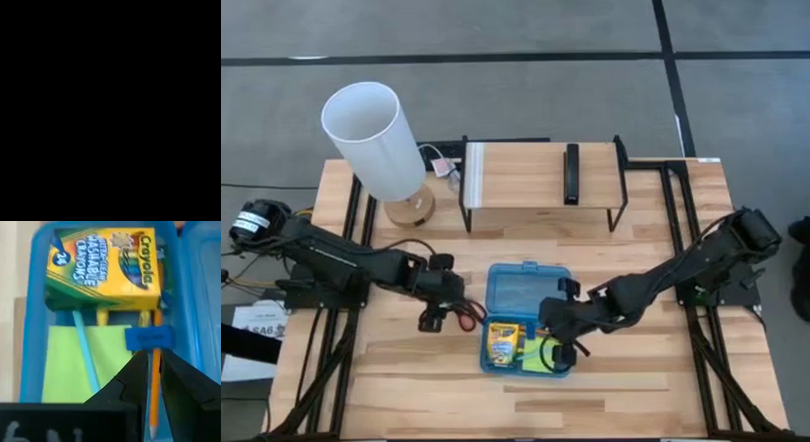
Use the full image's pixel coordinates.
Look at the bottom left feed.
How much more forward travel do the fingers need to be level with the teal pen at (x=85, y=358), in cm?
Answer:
7
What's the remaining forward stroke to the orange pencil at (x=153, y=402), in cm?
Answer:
6
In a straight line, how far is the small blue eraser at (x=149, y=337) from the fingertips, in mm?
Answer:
84
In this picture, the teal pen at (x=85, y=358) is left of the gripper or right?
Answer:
left
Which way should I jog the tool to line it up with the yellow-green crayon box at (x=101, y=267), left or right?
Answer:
left
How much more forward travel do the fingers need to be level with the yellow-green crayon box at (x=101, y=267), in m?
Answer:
0.09
